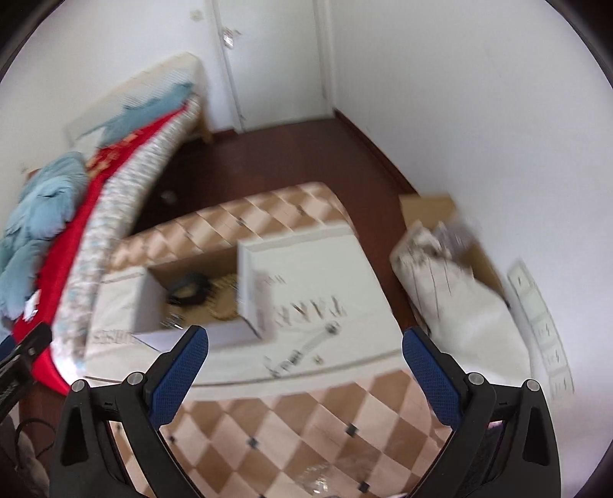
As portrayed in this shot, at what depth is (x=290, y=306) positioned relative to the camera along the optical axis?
1.100ft

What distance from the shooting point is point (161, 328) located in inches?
12.69

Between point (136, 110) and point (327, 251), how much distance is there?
2.087 m

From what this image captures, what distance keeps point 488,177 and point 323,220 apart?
1.901ft

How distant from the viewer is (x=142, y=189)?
0.723 m

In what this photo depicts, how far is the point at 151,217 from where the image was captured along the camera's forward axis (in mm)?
1289

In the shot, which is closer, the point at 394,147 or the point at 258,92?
the point at 394,147

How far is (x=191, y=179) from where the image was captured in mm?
1494

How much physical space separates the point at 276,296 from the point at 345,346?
0.408 ft

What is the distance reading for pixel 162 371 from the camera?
6.8cm

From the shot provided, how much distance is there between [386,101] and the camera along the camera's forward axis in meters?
1.021

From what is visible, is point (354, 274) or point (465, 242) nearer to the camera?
point (354, 274)

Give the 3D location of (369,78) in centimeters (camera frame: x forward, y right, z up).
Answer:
(108.3, 39.5, 111.1)

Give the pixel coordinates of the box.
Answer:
(249, 291)

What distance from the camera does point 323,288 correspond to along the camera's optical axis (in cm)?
34.8

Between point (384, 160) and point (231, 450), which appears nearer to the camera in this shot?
point (231, 450)

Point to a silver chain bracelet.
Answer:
[307,351]

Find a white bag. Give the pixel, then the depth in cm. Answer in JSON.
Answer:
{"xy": [456, 291], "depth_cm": 57.1}

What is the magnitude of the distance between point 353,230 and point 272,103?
1.946 metres

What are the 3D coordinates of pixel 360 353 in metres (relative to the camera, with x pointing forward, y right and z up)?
(0.283, 0.072, -0.120)
